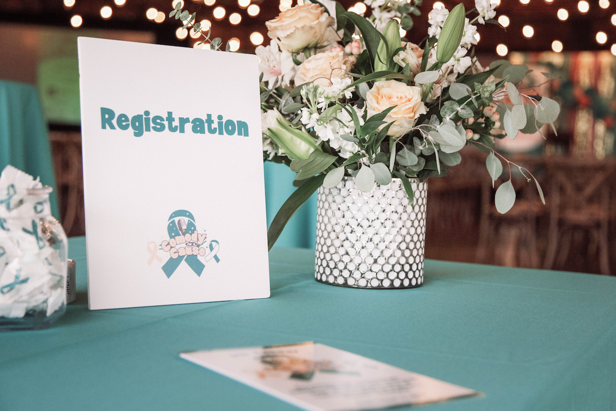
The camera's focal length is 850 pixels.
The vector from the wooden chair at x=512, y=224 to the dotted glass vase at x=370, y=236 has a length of 3.49 metres.
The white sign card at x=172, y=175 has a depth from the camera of 0.88 metres.
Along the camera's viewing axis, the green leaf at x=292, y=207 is 0.97 metres out.
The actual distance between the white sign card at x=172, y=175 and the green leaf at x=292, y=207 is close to 0.15 metres.
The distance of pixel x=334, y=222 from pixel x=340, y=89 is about 0.16 metres.
